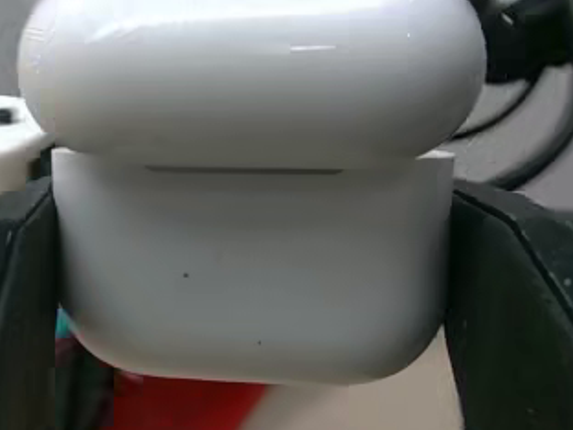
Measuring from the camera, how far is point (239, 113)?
0.07 metres

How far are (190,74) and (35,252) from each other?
29 millimetres

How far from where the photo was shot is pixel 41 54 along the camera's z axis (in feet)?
0.24

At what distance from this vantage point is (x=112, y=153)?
0.08 metres

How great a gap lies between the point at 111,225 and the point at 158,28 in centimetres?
2.6

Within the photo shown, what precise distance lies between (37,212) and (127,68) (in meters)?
0.02

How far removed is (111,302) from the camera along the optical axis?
8.9cm

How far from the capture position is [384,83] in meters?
0.07

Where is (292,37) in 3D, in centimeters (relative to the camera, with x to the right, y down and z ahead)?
(0.1, -1.8, 7.3)

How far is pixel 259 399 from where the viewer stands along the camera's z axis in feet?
0.96

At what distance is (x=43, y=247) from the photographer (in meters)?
0.09

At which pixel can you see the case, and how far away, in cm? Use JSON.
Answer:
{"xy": [247, 199], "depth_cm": 8.6}

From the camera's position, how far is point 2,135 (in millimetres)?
160

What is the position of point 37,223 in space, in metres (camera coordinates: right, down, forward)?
(-0.029, 0.001, 0.083)
